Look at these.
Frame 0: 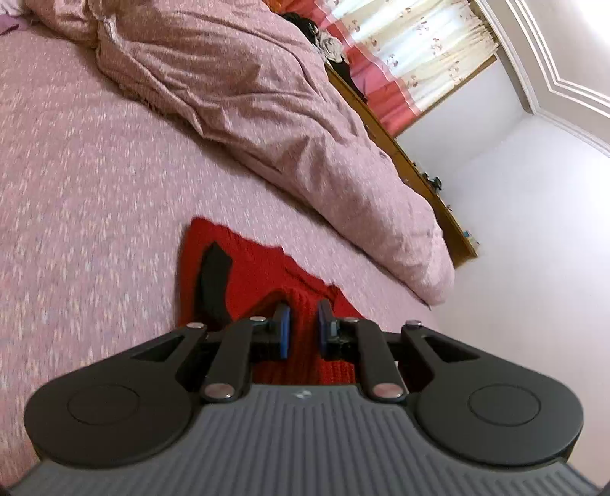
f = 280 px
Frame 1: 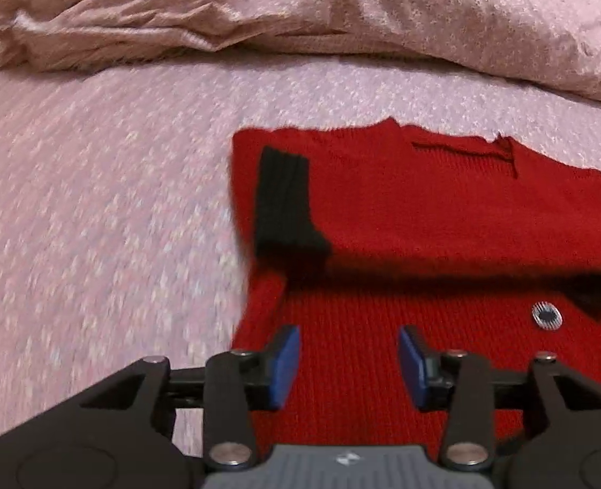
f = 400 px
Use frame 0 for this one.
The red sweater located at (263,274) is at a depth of 41 centimetres.
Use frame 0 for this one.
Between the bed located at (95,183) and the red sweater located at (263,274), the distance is 26 centimetres.
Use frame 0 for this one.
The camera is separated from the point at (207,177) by 46 centimetres.
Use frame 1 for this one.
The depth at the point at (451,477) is 5 centimetres.
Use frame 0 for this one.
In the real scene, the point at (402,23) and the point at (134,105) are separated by 272 centimetres, point to point.
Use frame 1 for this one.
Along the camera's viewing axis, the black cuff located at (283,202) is 26 centimetres out.
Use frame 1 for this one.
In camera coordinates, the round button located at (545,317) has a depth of 24 centimetres.
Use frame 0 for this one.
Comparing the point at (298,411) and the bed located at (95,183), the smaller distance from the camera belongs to the point at (298,411).
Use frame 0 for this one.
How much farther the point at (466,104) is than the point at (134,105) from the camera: 208 centimetres.
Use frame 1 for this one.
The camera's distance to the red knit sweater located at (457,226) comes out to 28 centimetres.
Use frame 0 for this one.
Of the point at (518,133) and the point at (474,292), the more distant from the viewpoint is the point at (518,133).
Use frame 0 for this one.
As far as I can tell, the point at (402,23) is 201 centimetres from the camera.
